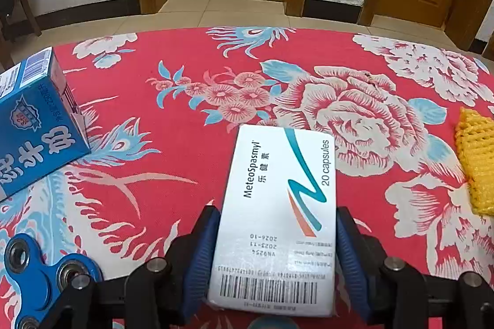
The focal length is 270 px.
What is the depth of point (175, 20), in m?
1.350
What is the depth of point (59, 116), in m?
0.114
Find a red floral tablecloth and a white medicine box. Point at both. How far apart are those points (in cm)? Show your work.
Red floral tablecloth: at (203, 160), depth ≈ 15.2 cm
White medicine box: at (283, 204), depth ≈ 11.4 cm
Difference across the image ≈ 4.8 cm
Depth difference = 15.2 - 11.4 = 3.8 cm
Straight-line distance = √(difference across the image² + depth difference²) = √(4.8² + 3.8²) = 6.1 cm
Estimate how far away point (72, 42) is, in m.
1.187
